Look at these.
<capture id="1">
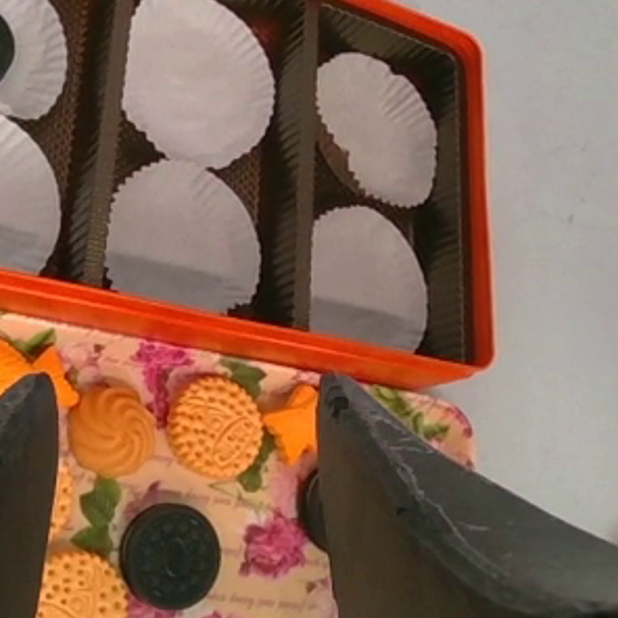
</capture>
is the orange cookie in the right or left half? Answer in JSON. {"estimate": "left"}
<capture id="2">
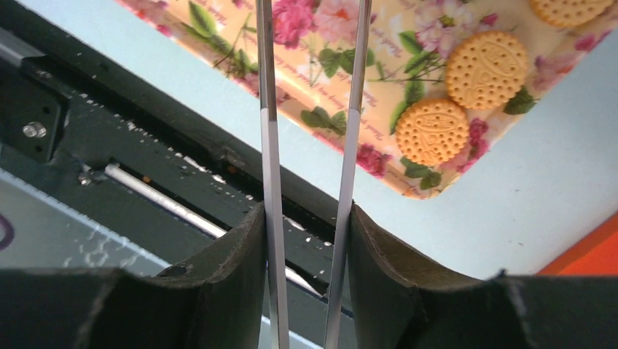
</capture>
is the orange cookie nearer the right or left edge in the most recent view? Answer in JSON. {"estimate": "right"}
